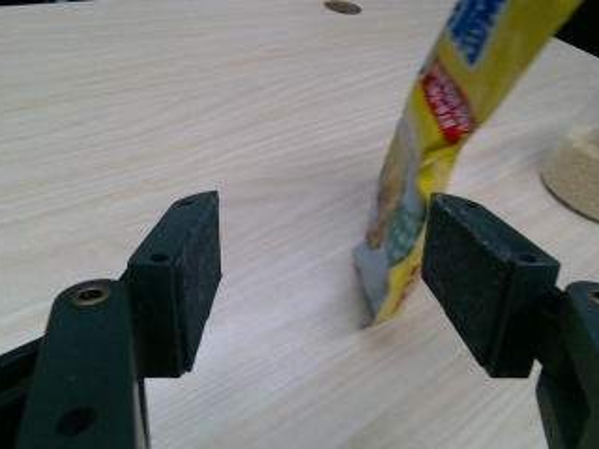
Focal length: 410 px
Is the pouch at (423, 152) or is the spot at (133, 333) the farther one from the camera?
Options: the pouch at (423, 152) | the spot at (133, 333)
the pouch at (423, 152)
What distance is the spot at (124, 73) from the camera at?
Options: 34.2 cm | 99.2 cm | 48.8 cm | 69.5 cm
34.2 cm
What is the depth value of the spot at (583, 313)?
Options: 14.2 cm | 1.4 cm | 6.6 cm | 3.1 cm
6.6 cm
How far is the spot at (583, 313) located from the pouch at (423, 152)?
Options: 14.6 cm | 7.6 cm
7.6 cm
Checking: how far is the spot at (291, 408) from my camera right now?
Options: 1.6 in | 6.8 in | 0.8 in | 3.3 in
6.8 in
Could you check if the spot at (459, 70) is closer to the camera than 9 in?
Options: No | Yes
Yes
